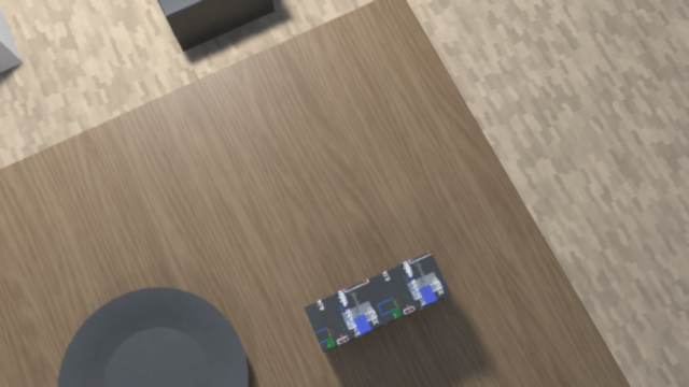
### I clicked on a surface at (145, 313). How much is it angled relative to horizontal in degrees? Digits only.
22

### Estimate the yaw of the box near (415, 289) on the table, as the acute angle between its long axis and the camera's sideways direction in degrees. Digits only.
24

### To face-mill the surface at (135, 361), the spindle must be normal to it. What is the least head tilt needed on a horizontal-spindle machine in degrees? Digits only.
90

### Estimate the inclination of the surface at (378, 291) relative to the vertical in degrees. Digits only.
90

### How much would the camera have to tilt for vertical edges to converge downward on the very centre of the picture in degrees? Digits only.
14

